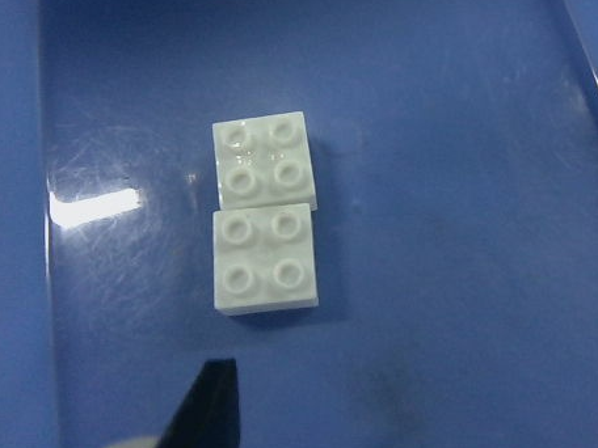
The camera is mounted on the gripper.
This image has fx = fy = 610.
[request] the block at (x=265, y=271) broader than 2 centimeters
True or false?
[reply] true
